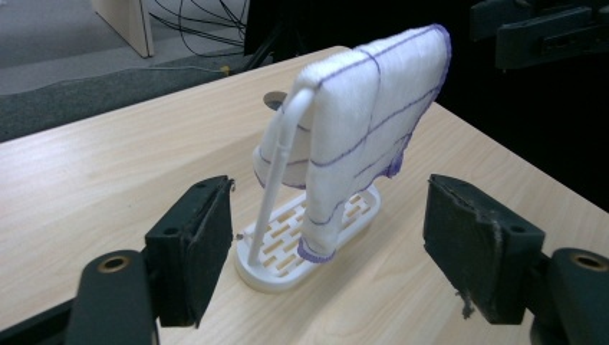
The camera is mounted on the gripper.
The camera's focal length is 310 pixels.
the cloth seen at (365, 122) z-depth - 16.6 centimetres
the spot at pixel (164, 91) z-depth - 138.6 centimetres
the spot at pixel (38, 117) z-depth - 113.0 centimetres
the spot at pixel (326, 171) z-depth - 16.4 centimetres
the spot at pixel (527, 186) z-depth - 44.5 centimetres
